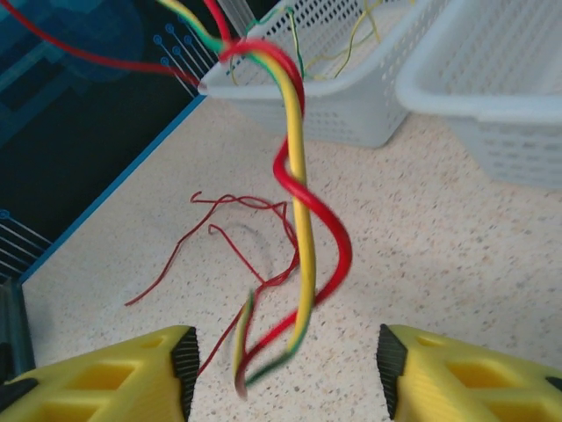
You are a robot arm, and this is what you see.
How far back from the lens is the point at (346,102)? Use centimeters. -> The point at (346,102) sits about 27.5 centimeters away.
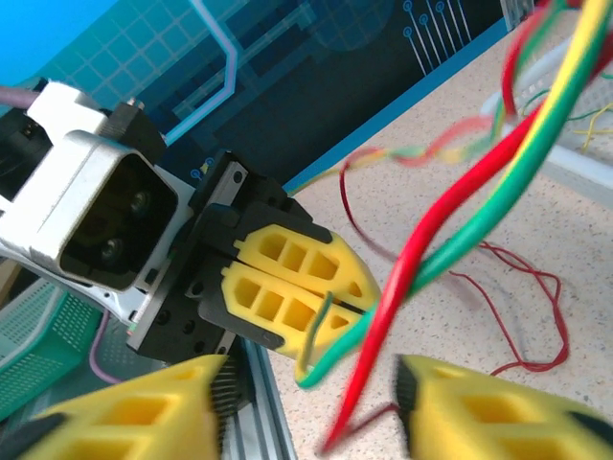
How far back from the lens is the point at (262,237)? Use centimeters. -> The point at (262,237) sits about 15.3 centimeters away.
